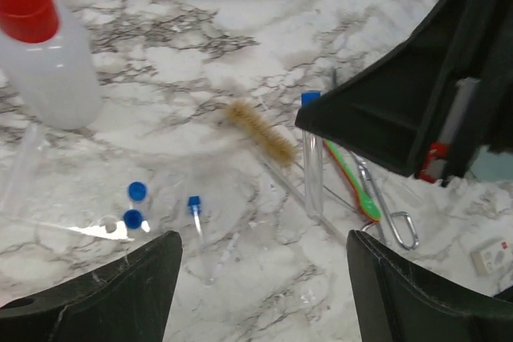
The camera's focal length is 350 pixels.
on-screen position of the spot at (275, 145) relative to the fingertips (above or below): above
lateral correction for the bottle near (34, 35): left
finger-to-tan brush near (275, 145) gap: 23.7 centimeters
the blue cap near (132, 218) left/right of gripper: left
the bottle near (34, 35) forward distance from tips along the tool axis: 12.2 centimeters
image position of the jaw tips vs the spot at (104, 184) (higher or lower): lower
